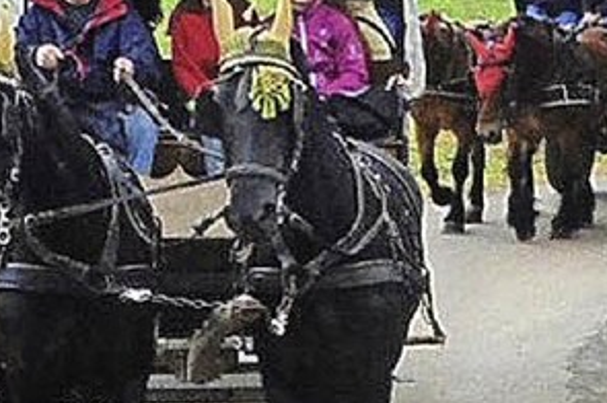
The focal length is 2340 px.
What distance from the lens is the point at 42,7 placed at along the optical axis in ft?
30.9

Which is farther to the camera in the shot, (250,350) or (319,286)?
(250,350)

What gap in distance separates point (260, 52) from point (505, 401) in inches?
195

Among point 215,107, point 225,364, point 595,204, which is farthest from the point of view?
point 595,204

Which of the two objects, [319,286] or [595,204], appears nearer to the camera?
[319,286]

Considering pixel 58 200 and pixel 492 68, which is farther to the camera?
pixel 492 68

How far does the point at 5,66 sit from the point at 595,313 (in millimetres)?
7584

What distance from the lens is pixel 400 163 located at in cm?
1017

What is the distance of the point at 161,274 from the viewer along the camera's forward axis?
8.59 meters

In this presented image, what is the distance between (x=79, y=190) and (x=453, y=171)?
402 inches

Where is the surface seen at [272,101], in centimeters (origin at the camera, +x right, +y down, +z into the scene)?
(-10, -32, 743)

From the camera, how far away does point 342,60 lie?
9697mm

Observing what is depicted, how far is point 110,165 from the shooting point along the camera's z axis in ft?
27.5

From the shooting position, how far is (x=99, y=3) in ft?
31.0

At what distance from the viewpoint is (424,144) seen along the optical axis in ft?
59.8

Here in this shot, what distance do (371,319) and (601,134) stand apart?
10.7 metres

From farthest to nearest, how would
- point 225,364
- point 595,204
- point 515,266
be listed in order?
point 595,204 → point 515,266 → point 225,364

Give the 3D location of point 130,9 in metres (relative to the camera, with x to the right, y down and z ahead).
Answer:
(-0.70, -0.78, 9.61)

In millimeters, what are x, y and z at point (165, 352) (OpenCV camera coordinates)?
(-558, 613, 9533)

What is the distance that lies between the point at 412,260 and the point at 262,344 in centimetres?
85

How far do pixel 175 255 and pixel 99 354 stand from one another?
3.95 ft

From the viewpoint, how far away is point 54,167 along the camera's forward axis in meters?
7.93

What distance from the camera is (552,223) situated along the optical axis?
17772 mm
